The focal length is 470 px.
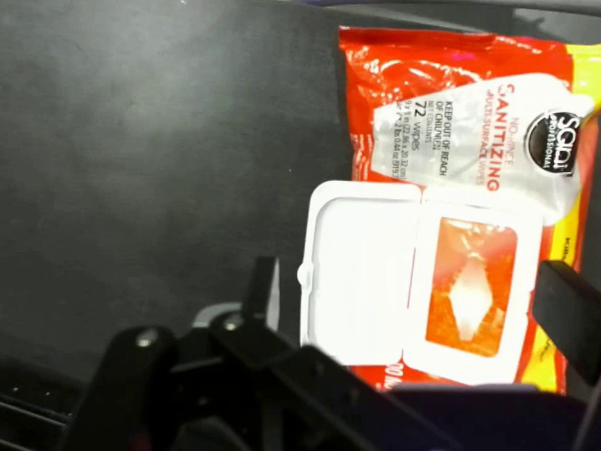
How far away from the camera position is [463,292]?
27.0 cm

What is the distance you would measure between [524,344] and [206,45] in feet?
0.879

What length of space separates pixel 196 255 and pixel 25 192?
13.5cm

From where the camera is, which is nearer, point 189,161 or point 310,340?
point 310,340

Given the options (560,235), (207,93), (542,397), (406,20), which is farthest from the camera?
(207,93)

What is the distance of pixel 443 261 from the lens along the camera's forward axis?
27.1 cm

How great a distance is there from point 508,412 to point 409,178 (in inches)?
7.69

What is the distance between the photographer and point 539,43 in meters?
0.240

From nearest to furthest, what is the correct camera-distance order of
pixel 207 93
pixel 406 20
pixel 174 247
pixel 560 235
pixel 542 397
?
pixel 542 397, pixel 560 235, pixel 406 20, pixel 207 93, pixel 174 247

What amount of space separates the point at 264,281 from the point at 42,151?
0.280 metres

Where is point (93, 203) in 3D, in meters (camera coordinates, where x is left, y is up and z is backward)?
(0.150, 0.016, -0.348)

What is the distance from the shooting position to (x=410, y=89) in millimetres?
258

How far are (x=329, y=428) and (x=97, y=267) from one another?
0.323 metres

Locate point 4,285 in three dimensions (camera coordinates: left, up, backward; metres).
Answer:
(0.231, -0.047, -0.379)

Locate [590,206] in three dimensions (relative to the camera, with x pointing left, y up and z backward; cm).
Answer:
(-18.4, 1.2, -29.2)

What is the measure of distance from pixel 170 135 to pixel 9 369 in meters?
0.244

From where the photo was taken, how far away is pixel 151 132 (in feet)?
1.074

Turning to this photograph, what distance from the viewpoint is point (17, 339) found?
38.9 cm

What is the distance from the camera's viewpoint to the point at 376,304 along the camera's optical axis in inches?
11.28

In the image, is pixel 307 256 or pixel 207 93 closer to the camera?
pixel 307 256

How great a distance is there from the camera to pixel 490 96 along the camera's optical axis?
0.800ft

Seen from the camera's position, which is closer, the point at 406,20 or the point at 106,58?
the point at 406,20

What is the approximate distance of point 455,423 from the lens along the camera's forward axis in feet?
0.274
